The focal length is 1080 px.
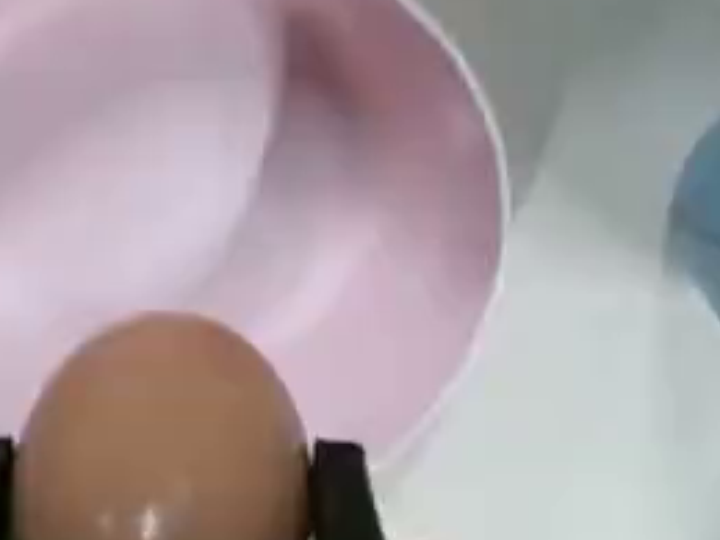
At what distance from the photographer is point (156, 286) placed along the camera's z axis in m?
0.23

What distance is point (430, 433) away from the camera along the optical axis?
0.902ft

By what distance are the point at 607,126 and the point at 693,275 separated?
44mm

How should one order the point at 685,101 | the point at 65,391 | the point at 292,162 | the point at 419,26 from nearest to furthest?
the point at 65,391 < the point at 419,26 < the point at 292,162 < the point at 685,101

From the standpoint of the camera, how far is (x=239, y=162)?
0.23 m

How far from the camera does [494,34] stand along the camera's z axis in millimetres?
235

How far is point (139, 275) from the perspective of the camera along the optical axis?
0.23 metres

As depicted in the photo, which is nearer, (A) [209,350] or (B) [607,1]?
(A) [209,350]

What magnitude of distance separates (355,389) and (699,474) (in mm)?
113

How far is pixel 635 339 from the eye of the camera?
27.9 cm

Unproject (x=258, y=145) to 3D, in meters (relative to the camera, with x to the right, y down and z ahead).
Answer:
(-0.022, -0.027, 0.228)

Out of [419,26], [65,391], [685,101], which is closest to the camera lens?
[65,391]

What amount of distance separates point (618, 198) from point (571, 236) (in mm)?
14

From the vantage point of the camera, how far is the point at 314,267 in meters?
0.24

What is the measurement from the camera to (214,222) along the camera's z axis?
23.2cm

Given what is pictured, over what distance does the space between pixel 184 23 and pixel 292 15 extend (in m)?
0.02

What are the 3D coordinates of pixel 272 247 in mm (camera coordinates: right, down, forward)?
(-20, -5, 238)

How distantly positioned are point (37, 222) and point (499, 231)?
0.10m

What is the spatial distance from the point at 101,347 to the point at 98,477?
2.2 cm

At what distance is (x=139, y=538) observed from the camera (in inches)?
5.31

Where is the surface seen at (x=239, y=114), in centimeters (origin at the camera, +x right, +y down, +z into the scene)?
(-2.5, -3.3, 22.4)

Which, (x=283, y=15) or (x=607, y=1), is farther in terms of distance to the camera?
(x=607, y=1)
